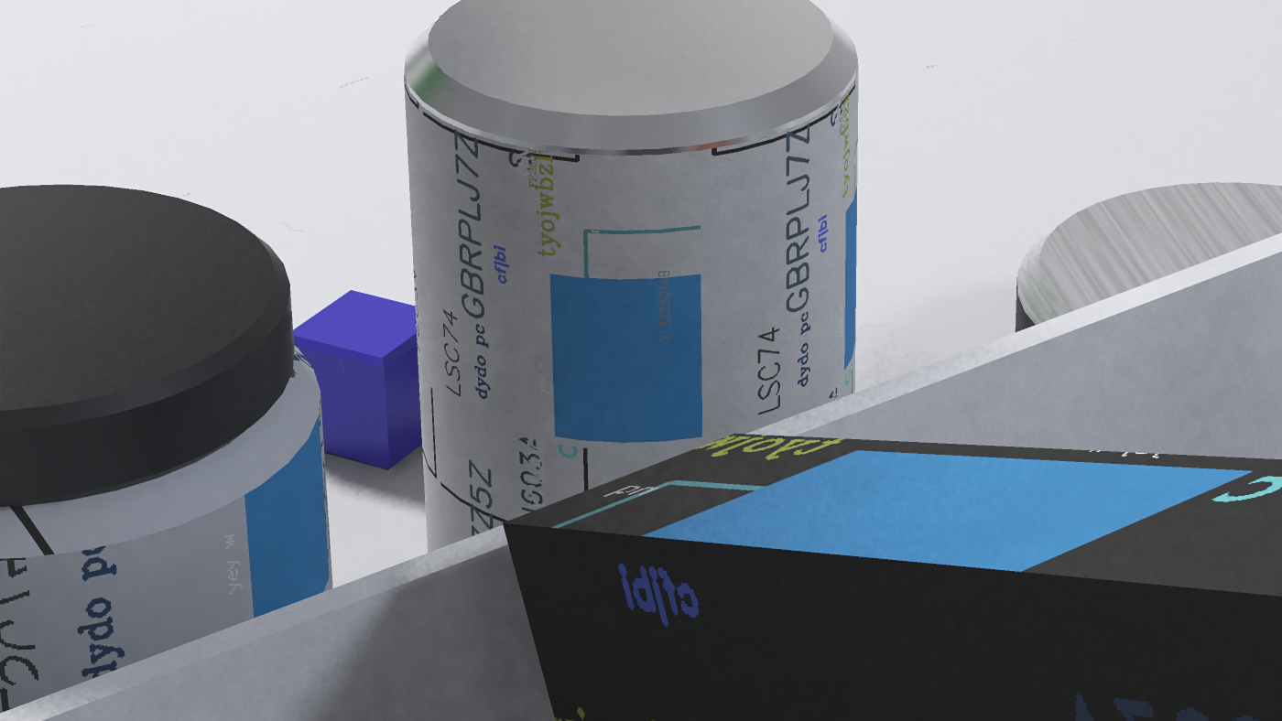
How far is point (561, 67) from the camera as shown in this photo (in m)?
0.585

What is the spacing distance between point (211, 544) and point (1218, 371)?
181 mm

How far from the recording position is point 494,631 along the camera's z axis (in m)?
0.524

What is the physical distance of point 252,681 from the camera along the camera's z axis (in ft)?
1.641

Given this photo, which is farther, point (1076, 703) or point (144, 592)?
point (144, 592)

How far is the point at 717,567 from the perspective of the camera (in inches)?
17.83

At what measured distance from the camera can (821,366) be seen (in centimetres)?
60.0

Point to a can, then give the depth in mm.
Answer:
(623, 238), 572 mm

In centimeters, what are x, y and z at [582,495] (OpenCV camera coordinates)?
(-0.8, 1.8, 50.0)

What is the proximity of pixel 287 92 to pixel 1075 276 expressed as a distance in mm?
244

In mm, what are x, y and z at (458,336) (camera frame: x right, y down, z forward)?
(-30, -4, 595)

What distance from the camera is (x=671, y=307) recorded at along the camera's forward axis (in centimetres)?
57.8

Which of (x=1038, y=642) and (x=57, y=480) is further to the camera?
(x=57, y=480)

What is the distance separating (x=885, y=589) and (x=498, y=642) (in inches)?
4.50

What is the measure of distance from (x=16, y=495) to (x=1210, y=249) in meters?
0.277

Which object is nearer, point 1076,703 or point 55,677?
point 1076,703

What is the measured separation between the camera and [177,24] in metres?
0.899

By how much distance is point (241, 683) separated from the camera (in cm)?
49.9
